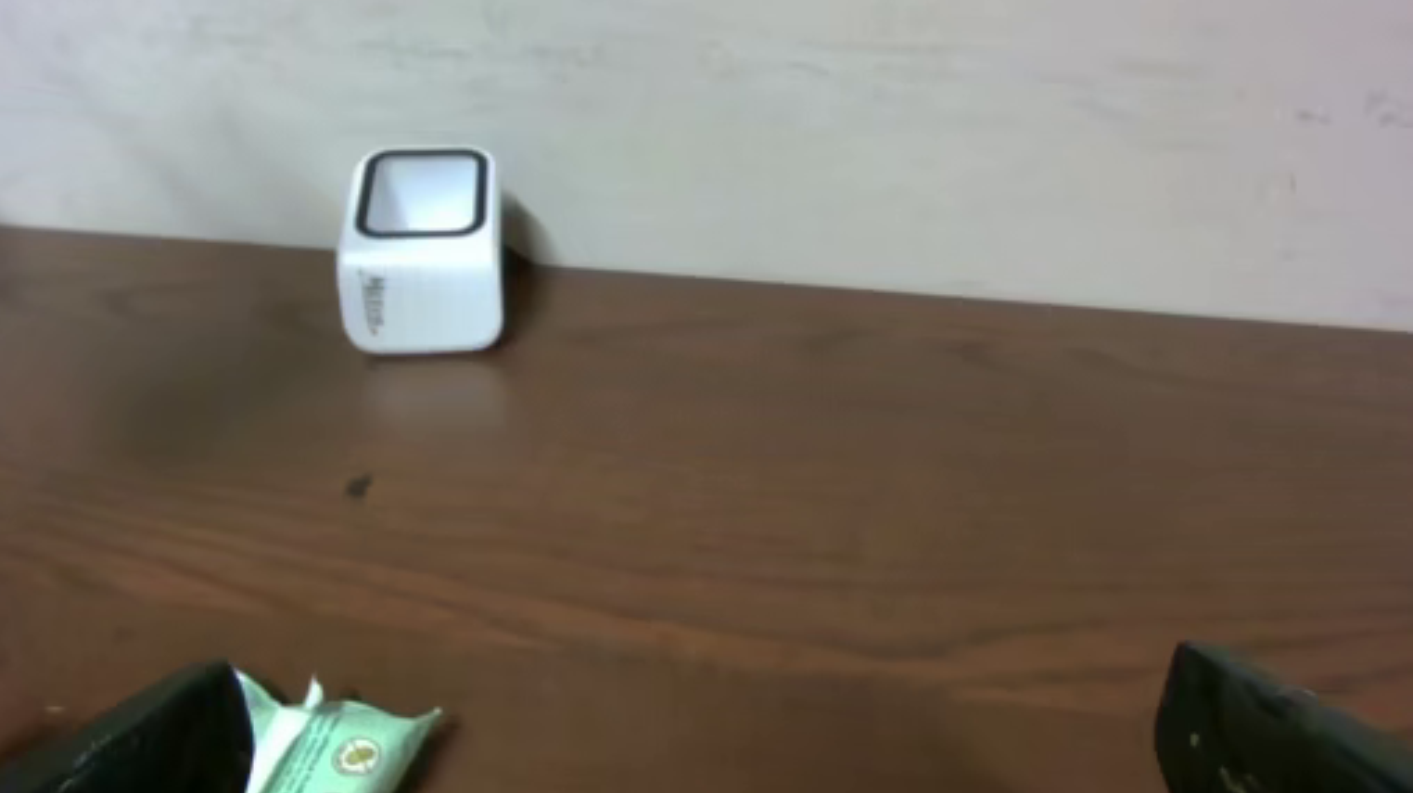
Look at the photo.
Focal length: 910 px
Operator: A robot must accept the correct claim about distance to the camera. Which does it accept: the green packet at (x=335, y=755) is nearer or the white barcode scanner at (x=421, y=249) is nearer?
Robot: The green packet is nearer.
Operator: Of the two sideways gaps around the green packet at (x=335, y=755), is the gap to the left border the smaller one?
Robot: Yes.
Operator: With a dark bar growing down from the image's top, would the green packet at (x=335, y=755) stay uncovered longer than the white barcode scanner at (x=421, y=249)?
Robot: Yes.
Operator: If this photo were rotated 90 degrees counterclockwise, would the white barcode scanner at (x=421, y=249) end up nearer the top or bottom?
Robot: Bottom.
